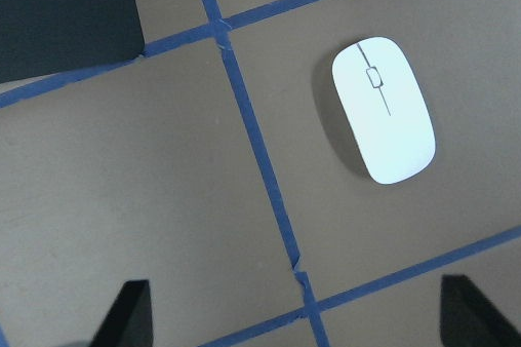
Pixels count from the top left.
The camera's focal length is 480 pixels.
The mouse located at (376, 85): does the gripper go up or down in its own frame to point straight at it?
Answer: up
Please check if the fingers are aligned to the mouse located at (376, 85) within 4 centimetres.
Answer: No.
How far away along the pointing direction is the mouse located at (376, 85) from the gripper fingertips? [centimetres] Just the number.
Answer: 19.3
